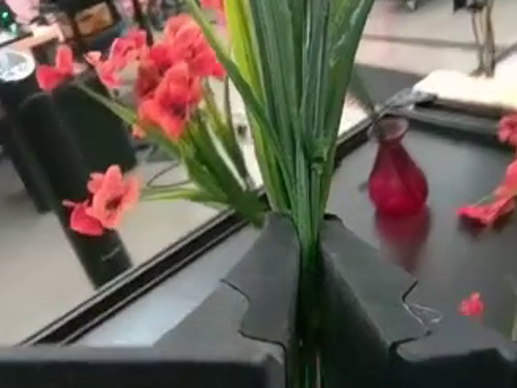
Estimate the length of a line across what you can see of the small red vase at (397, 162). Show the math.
Actual size ≈ 10.9 cm
Edges: (397, 119), (397, 215)
Apparent size = 215 - 119 = 96 px
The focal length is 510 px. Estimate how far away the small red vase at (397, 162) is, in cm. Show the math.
Depth = focal length × actual size / apparent size = 510 × 10.9 / 96 = 57.9 cm
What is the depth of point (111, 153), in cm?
292.4
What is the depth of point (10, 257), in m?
2.42
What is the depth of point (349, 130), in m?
0.77
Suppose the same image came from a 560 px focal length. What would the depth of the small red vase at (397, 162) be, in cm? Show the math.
Depth = focal length × actual size / apparent size = 560 × 10.9 / 96 = 63.6 cm
